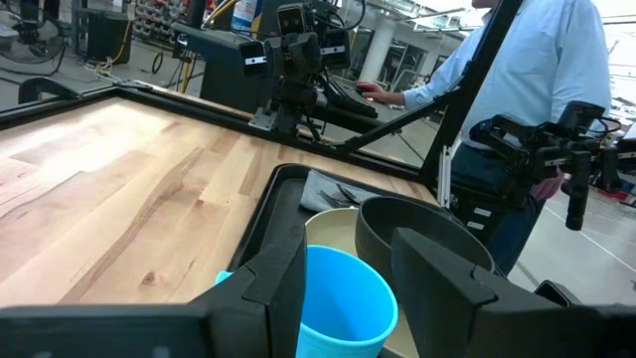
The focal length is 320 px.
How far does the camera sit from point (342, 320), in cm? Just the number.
26.1
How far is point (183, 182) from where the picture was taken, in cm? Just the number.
44.1
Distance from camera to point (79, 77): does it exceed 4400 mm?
no
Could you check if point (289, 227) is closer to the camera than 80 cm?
yes
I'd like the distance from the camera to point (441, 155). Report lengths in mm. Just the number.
785
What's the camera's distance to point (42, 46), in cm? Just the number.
334.6
